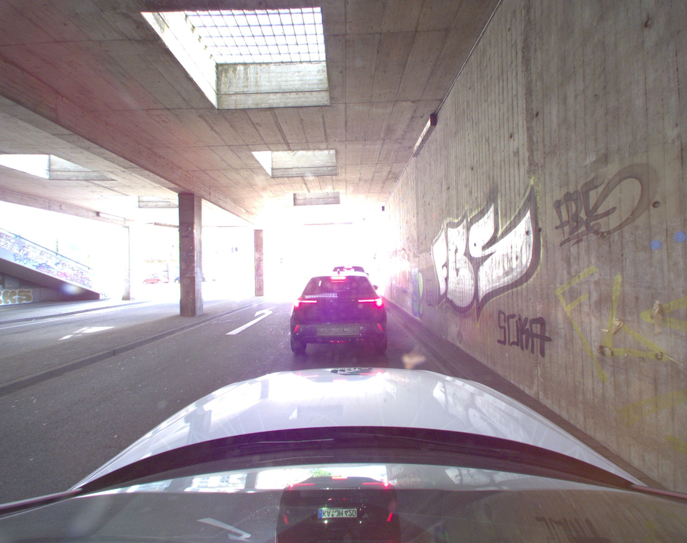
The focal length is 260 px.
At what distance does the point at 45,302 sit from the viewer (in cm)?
1400

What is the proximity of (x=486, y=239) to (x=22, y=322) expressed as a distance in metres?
15.4

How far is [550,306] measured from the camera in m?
2.61

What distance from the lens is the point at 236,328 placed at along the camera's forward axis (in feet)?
23.3

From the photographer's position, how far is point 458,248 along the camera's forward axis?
15.4 ft

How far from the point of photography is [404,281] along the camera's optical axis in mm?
9251

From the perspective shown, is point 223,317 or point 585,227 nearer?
point 585,227

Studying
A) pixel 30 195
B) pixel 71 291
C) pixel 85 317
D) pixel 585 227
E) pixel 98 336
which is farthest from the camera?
pixel 71 291

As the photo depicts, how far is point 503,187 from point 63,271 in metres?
19.9

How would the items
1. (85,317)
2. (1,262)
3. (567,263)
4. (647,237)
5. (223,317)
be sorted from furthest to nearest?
(1,262), (85,317), (223,317), (567,263), (647,237)

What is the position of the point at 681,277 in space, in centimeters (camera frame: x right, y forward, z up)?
(206, 159, -4)

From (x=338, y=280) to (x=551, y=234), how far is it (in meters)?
3.29

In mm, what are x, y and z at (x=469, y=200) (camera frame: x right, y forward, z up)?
(2001, 4251, 1132)

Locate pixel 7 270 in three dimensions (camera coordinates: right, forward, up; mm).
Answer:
(-16332, 12333, -41)

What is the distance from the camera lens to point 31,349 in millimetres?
4900

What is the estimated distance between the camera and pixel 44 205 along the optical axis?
37.0 feet

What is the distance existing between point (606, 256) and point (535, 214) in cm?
87

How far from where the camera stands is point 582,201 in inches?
87.2

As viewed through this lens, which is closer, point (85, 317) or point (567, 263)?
point (567, 263)

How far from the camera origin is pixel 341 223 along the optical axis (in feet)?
58.3

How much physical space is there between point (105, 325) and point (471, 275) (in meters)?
10.3

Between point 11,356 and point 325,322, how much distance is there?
554 cm

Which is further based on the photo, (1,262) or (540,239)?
(1,262)
